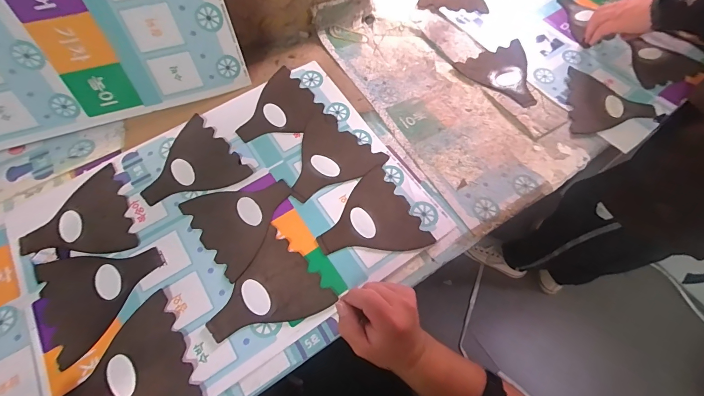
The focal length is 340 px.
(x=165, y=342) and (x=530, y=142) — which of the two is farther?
(x=530, y=142)

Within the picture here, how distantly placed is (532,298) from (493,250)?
21.3cm

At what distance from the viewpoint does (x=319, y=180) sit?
0.524 metres

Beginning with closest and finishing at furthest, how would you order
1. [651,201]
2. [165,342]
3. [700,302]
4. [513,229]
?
1. [165,342]
2. [651,201]
3. [513,229]
4. [700,302]

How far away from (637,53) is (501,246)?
0.685 meters

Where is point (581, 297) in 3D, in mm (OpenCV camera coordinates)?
(789, 344, 1185)

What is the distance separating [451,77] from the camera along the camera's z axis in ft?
2.106

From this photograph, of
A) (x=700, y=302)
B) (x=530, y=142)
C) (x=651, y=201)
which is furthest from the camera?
(x=700, y=302)

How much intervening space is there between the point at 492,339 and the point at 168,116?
1143 mm

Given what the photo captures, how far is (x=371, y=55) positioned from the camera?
26.17 inches

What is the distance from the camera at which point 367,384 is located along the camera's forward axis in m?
0.545

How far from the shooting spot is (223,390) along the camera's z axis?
0.399 metres

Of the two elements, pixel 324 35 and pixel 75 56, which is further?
pixel 324 35

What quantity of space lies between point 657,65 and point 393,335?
2.408 ft

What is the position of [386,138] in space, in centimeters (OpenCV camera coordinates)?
(5.7, -9.9, 57.2)

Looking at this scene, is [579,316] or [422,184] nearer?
[422,184]

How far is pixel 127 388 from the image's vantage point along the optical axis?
395mm

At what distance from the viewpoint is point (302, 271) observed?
46.5 centimetres

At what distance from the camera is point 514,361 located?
3.650ft

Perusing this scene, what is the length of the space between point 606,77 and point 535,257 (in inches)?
21.04

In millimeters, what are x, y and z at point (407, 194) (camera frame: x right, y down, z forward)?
(83, -5, 518)

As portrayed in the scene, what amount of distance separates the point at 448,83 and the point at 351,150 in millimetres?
239

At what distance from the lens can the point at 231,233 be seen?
0.486m
